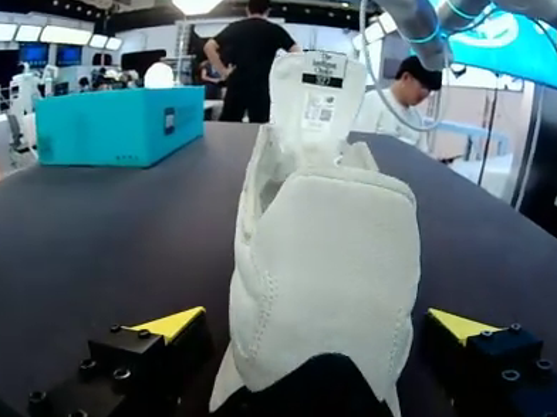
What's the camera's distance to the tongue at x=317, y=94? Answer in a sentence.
In this image, the depth of the tongue at x=317, y=94 is roughly 8.6 in.

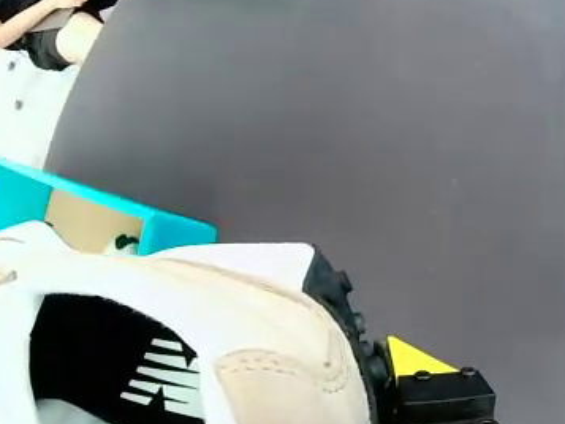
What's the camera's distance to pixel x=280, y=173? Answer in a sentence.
In this image, the depth of pixel x=280, y=173 is roughly 14.7 in.

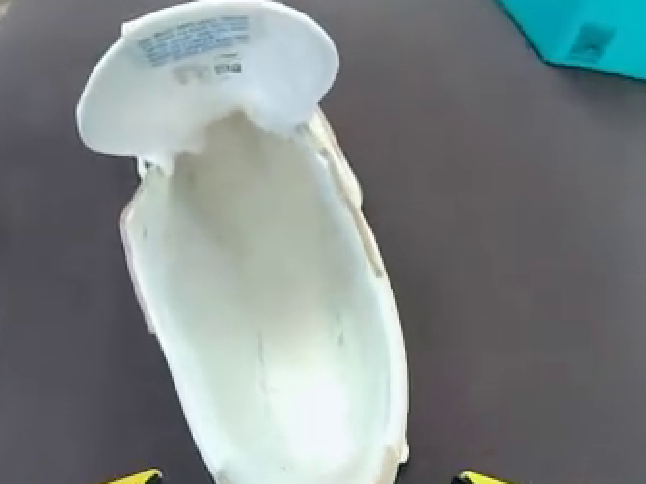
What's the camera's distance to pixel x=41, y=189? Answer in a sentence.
In this image, the depth of pixel x=41, y=189 is roughly 10.8 in.

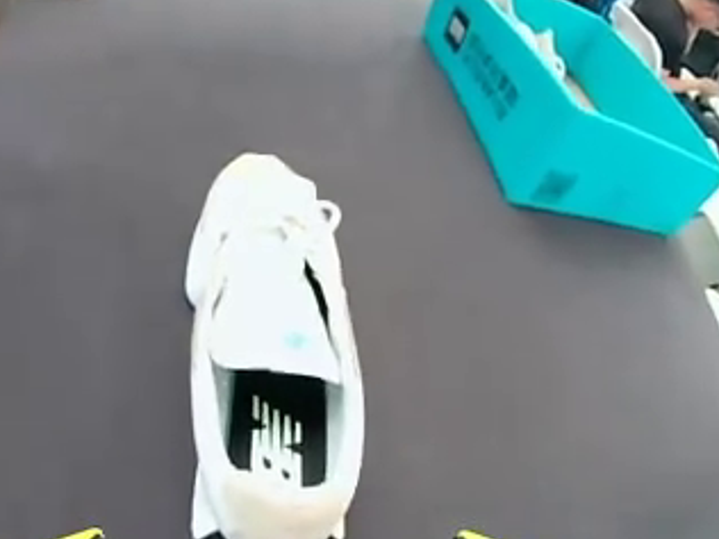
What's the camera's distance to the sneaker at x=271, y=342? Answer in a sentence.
In this image, the depth of the sneaker at x=271, y=342 is roughly 9.1 in.

